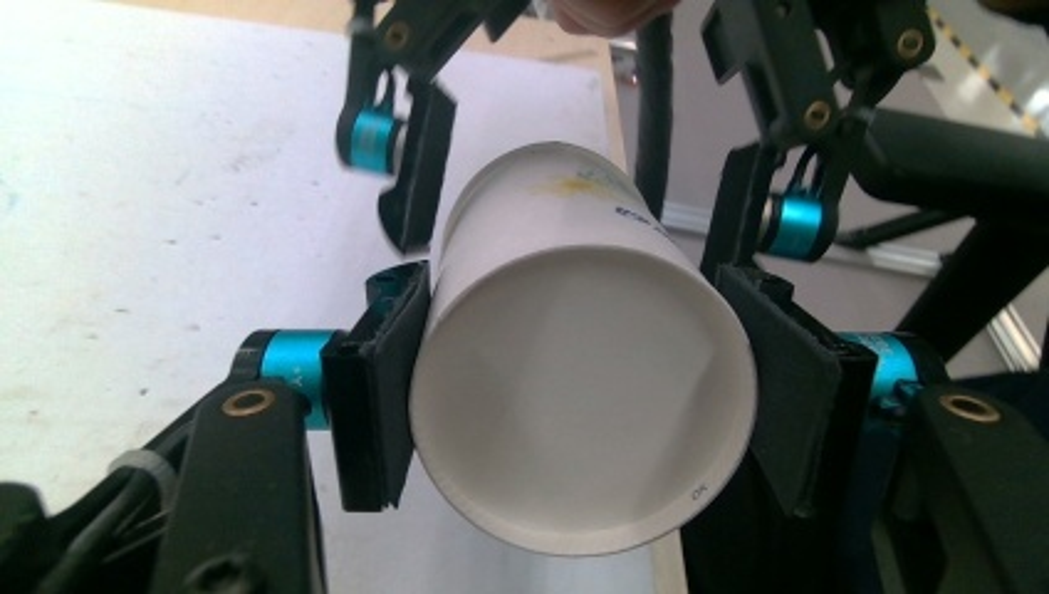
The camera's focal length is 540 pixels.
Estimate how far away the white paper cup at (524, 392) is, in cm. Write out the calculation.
True size ≈ 5.1 cm
Opposite edges: (429, 468), (689, 263)
Size in the image = √((689 − 429)² + (468 − 263)²) = 331 px
Distance from the camera = focal length × true size / size in the image = 540 × 5.1 / 331 = 8.3 cm
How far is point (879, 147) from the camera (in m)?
0.32
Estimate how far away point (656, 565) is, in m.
0.19
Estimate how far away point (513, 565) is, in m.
0.19
